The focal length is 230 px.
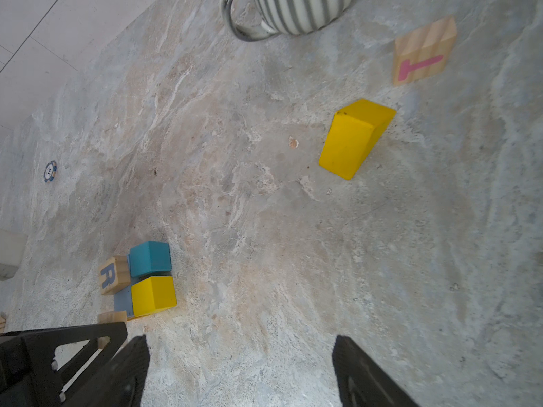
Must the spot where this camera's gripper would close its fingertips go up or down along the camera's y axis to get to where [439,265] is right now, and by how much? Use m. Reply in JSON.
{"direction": "up", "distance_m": 0.019}

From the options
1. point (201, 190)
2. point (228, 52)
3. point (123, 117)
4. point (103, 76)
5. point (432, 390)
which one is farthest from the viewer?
point (103, 76)

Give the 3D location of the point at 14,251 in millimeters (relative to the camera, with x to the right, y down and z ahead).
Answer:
(-185, 31, 137)

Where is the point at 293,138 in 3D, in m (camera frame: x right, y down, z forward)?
(0.018, -0.055, 0.218)

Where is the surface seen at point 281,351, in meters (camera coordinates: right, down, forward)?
(0.007, 0.112, 0.180)

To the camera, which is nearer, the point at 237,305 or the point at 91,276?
the point at 237,305

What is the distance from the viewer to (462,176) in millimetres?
169

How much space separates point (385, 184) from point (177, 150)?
0.22 metres

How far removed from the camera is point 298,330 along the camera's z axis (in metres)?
0.18

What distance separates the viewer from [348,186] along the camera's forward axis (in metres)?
0.19

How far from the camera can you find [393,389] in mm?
67

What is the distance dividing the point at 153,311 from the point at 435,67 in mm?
291

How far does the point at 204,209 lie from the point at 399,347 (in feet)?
0.63

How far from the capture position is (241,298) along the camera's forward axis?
20.1cm

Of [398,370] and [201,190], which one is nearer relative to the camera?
[398,370]

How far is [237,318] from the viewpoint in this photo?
19.8cm

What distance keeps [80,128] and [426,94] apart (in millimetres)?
489

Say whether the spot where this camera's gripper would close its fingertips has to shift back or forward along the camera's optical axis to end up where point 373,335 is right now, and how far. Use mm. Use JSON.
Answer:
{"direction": "forward", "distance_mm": 74}

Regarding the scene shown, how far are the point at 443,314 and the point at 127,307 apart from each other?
259mm

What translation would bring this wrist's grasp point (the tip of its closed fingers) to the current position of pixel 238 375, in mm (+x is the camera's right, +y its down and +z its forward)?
(-14, 82, 98)

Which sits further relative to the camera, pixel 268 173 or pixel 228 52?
pixel 228 52

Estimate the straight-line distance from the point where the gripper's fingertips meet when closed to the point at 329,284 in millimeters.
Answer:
107

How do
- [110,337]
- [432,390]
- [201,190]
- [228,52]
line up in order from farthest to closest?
[228,52]
[201,190]
[110,337]
[432,390]

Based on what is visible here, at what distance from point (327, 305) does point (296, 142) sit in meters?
0.13

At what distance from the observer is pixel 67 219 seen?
332 millimetres

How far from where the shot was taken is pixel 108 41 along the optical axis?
1.287ft

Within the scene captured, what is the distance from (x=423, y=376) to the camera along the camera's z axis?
0.494ft
